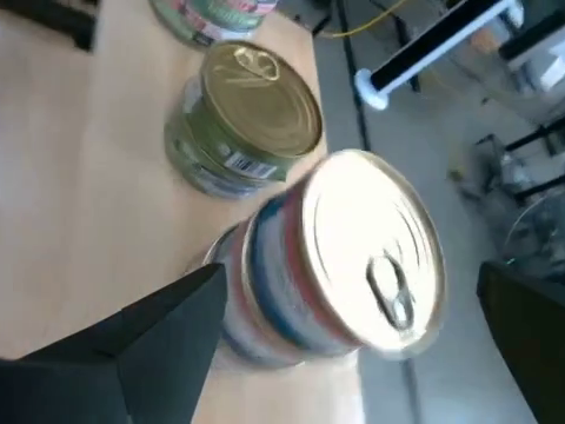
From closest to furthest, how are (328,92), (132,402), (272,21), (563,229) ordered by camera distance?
1. (132,402)
2. (272,21)
3. (328,92)
4. (563,229)

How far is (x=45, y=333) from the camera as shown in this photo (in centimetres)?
31.3

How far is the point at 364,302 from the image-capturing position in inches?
5.79

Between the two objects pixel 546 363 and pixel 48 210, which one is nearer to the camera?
pixel 546 363

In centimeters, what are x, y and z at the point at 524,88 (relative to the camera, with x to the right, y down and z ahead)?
(310.7, -158.4, 457.0)

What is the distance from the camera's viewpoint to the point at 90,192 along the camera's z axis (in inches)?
8.85

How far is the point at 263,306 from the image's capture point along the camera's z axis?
16.5cm

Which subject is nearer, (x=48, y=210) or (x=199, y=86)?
(x=199, y=86)

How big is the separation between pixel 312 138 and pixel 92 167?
5.23 inches

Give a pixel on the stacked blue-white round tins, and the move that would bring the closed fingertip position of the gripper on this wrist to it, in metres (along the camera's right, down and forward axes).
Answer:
(326, 271), offset (-0.005, 0.004, 0.034)

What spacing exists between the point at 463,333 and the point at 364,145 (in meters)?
1.230

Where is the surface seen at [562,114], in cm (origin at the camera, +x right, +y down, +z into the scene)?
(385.7, -134.4, 484.9)

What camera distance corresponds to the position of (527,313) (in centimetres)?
7.9

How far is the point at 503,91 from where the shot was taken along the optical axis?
431.4 cm

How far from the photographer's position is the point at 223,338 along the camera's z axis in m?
0.196

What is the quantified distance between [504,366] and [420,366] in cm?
83.0

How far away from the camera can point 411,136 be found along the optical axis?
2563 mm

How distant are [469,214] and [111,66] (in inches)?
110.26
